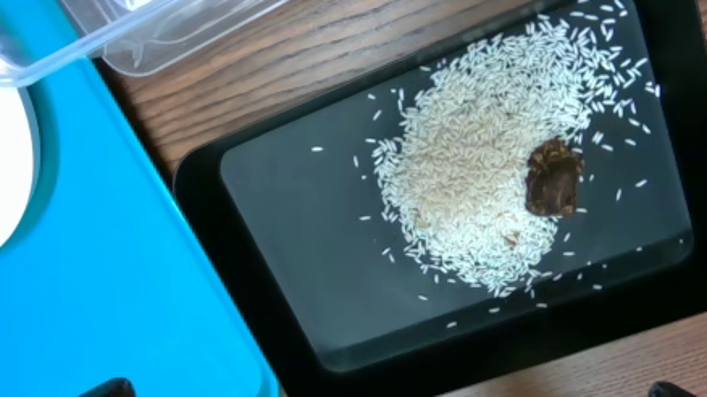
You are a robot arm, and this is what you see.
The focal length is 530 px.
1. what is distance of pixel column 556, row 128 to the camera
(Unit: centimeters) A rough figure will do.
It's 29 centimeters away.
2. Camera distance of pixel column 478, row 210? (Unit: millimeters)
Somewhere near 305 millimeters.
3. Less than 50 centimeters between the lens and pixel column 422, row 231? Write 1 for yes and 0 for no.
1
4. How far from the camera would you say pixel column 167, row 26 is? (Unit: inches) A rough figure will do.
11 inches.
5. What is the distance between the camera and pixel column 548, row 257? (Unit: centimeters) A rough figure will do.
That's 31 centimeters.
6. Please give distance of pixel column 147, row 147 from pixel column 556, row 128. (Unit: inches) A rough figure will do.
9 inches
